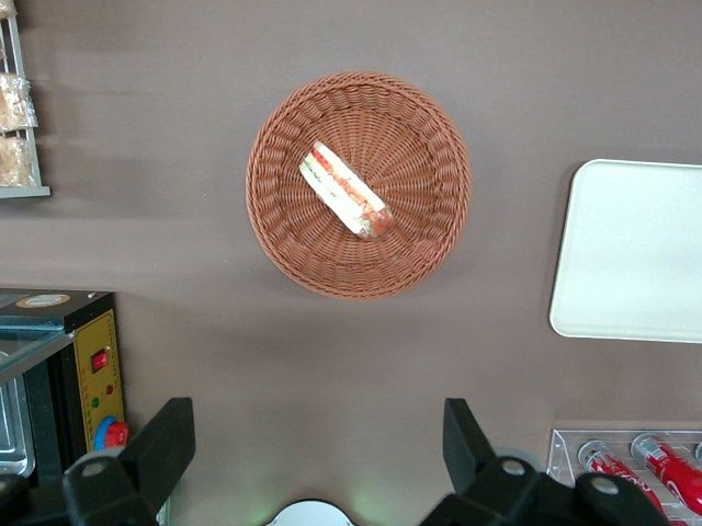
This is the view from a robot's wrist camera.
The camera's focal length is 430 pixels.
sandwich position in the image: (346, 192)
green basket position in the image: Not found
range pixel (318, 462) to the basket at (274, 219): 416mm
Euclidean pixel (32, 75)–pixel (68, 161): 116mm
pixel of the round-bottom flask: No round-bottom flask in view
